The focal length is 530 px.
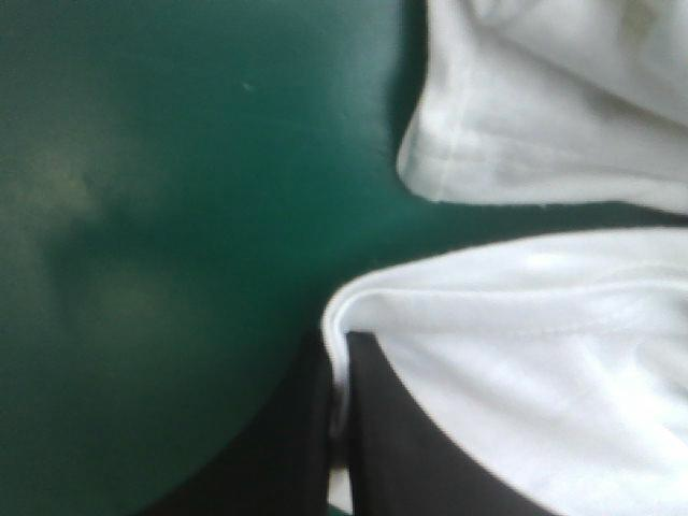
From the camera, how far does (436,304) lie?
0.113 m

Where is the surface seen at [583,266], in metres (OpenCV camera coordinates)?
(0.051, 0.007, 0.113)

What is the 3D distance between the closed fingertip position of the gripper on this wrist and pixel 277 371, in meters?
0.016

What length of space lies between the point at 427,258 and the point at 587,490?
0.249 feet

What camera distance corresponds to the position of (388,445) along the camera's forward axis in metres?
0.074

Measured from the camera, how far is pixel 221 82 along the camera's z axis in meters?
0.096

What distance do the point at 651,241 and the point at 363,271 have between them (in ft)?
0.198

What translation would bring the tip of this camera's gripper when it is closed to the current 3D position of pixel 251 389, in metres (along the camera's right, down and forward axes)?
(-0.022, 0.005, 0.003)

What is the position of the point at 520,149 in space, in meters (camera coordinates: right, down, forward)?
(0.035, -0.016, 0.104)

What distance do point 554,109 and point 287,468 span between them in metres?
0.078

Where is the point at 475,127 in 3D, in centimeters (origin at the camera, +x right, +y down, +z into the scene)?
(2.6, -2.0, 10.1)

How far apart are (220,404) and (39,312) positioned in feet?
0.144

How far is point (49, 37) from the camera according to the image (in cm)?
9.1

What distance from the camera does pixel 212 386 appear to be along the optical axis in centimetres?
12.2

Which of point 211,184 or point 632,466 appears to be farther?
point 632,466

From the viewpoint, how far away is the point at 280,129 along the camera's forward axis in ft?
0.330

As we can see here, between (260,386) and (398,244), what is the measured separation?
0.153 feet

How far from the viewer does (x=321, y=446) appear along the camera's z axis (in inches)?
3.09

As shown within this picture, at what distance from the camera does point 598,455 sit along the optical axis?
13.0 cm

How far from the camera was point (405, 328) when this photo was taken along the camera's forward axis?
0.115 m

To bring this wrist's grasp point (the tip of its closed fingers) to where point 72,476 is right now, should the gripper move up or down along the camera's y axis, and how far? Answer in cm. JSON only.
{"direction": "down", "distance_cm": 2.7}

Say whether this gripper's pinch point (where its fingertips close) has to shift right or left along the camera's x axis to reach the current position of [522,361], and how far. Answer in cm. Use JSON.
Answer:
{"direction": "right", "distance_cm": 4.0}

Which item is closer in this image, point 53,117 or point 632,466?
point 53,117
